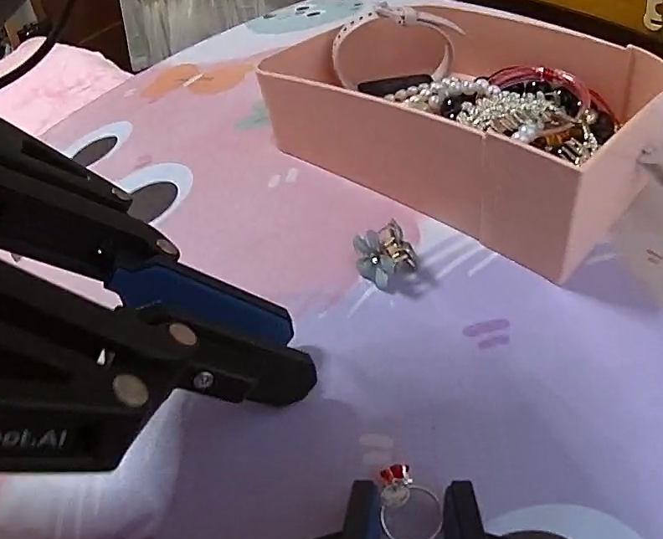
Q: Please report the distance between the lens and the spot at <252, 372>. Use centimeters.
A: Around 12.9 cm.
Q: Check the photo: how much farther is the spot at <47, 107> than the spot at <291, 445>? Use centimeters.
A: Around 73.2 cm.
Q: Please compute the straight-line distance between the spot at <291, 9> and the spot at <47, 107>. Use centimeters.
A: Around 65.1 cm.
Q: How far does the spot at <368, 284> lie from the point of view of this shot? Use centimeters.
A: Around 18.4 cm.
